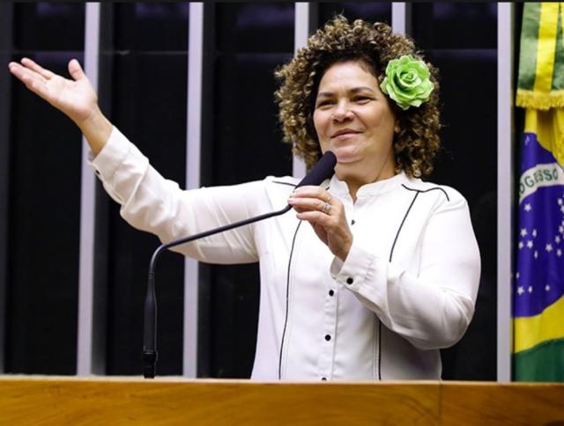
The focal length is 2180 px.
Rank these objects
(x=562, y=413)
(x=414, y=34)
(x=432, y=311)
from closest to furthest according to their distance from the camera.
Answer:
(x=562, y=413) < (x=432, y=311) < (x=414, y=34)

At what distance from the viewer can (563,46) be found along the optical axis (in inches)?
313

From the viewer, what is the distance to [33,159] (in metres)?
9.50

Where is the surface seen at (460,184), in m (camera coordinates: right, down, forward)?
(0.72, -0.12, 8.85)

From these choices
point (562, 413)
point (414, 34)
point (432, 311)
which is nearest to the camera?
point (562, 413)

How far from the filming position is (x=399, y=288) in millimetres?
4516

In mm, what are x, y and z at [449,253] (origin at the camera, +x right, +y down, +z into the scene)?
(373, 91, 4840)

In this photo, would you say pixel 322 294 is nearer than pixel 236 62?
Yes

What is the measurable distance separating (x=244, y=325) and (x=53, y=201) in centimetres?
102

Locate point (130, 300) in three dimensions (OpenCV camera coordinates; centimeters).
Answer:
(-65, 38, 940)

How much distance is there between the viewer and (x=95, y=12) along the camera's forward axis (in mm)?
9328

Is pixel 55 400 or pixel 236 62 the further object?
pixel 236 62

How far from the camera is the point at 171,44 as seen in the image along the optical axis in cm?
947

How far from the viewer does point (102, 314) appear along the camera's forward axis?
9359 mm

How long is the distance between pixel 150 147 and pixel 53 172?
448 millimetres

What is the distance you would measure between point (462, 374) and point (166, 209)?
12.1 feet

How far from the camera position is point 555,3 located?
811 centimetres

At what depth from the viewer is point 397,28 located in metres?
8.88

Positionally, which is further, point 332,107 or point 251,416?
point 332,107

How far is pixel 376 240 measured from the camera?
4.94 meters

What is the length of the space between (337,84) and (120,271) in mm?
4230

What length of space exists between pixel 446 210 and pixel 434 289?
0.45 meters

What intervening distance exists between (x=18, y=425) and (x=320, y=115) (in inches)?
85.3
